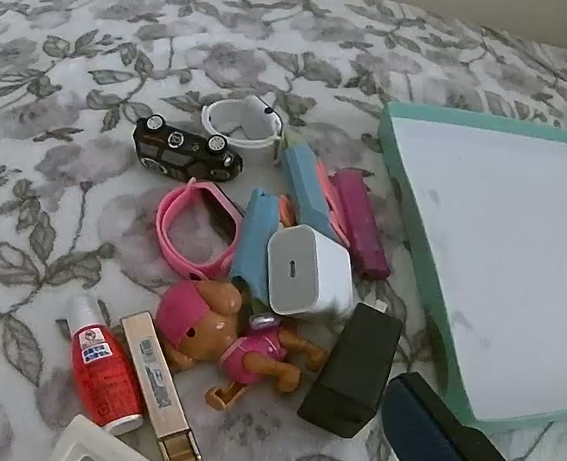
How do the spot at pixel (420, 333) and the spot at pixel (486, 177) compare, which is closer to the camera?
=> the spot at pixel (420, 333)
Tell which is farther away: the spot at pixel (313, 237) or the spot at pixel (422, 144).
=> the spot at pixel (422, 144)
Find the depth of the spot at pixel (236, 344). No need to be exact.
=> 217 millimetres
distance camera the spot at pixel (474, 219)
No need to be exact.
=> 320 millimetres
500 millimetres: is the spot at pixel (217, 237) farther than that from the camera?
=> no
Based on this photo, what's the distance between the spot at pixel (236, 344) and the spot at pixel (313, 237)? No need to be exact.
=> 62 millimetres
